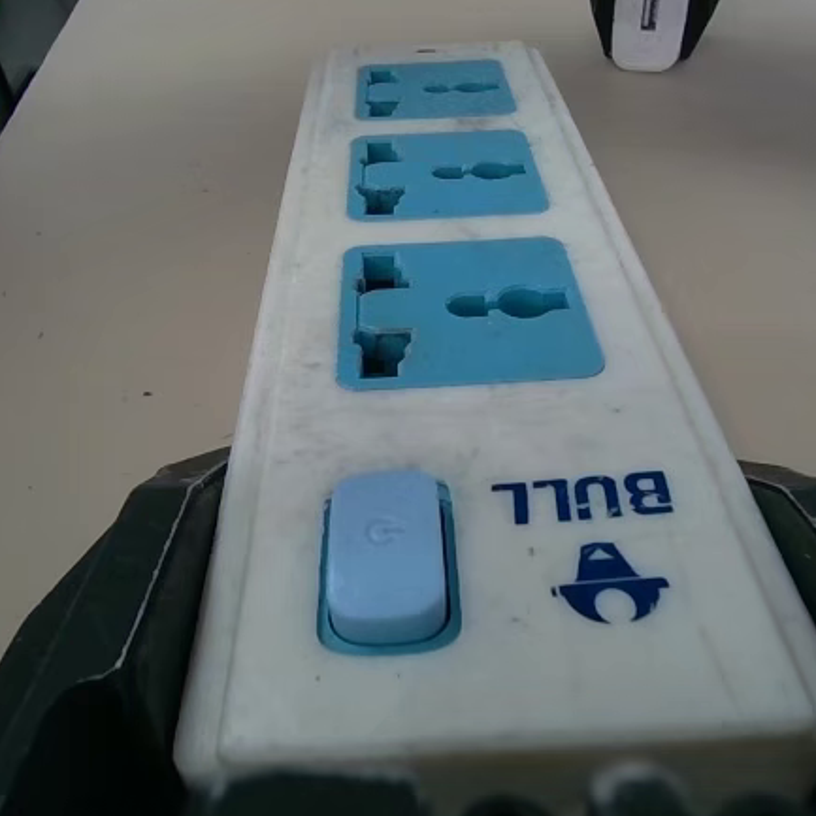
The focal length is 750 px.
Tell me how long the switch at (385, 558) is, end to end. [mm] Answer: 16
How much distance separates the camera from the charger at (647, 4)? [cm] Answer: 23.1
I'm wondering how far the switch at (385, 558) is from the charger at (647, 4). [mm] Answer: 228
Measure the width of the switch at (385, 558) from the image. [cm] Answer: 1.0
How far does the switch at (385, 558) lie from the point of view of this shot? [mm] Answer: 66
